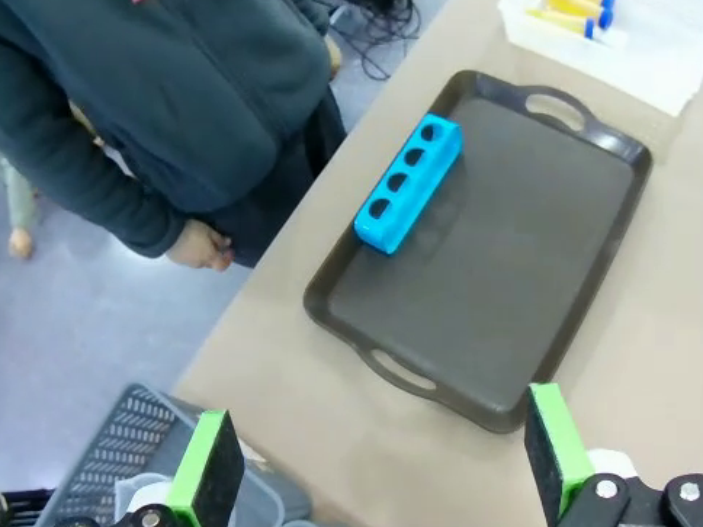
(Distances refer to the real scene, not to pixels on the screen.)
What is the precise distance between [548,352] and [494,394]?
0.245ft

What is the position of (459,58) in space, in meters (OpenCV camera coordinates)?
(0.158, -0.295, 0.713)

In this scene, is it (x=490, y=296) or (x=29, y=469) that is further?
(x=29, y=469)

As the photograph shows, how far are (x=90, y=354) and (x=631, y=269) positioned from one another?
1782 millimetres

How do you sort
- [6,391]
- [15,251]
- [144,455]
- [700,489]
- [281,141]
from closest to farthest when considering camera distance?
[700,489] < [144,455] < [281,141] < [6,391] < [15,251]

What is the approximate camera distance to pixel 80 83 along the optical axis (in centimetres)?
50.6

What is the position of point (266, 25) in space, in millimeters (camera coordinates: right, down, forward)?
(-106, -304, 621)

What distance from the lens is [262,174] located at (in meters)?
0.737

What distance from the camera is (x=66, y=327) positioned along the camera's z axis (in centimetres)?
182.3

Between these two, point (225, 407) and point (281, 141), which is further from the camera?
point (281, 141)

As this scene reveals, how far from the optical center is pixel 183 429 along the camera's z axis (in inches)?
23.86

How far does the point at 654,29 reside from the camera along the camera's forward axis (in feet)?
2.159

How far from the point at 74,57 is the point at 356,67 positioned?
155.8 cm

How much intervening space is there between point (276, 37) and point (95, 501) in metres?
0.628

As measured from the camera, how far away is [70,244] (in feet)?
6.439

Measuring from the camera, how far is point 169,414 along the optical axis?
1.940 ft

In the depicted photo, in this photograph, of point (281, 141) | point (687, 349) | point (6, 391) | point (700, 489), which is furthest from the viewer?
point (6, 391)

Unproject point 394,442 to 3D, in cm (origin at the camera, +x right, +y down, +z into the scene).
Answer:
(4.8, 19.5, 55.3)

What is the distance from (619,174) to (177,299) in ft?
4.915

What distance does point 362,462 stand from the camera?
1.815ft

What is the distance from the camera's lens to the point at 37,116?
0.503 metres

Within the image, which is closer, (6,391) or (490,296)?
(490,296)

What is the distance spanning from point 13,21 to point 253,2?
0.293 meters
